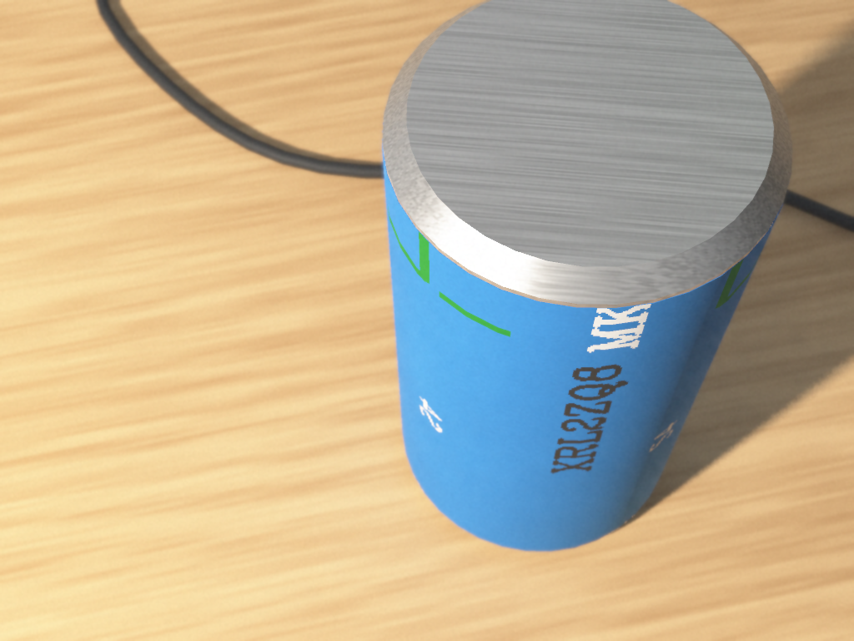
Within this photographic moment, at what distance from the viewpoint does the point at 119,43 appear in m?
0.35

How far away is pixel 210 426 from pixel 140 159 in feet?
0.30

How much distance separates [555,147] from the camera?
0.17m

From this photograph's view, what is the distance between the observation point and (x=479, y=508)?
247 millimetres

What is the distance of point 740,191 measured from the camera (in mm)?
169

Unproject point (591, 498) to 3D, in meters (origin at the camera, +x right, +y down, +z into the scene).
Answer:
(0.035, 0.038, 0.235)

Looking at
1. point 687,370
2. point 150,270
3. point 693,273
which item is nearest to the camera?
point 693,273

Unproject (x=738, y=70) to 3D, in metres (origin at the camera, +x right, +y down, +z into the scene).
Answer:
(0.051, -0.041, 0.181)

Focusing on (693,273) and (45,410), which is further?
(45,410)

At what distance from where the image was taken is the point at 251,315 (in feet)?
0.99

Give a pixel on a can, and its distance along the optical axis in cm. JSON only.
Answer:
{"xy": [569, 251], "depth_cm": 16.4}

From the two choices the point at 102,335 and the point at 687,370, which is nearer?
the point at 687,370

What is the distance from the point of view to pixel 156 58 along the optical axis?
347mm

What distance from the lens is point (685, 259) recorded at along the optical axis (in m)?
0.16

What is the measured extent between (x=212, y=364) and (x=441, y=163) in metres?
0.14

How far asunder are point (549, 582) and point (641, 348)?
103mm

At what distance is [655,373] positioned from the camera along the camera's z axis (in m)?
0.19

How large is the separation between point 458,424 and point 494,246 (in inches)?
2.37
